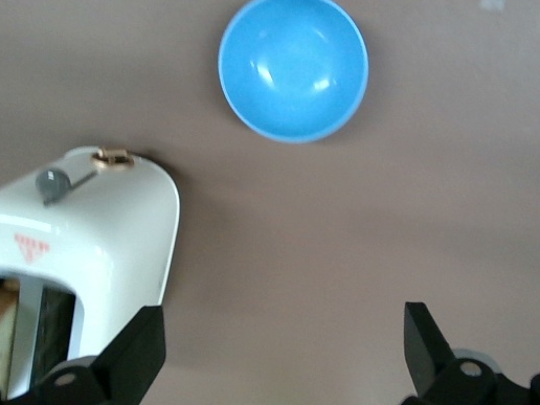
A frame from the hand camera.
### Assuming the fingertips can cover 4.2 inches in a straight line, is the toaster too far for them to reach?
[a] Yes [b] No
[a] Yes

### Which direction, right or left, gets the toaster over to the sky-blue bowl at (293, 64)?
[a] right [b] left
[a] right

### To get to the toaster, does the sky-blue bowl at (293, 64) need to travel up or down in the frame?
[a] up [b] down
[b] down

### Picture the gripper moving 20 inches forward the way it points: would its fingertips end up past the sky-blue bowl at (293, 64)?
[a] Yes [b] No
[a] Yes

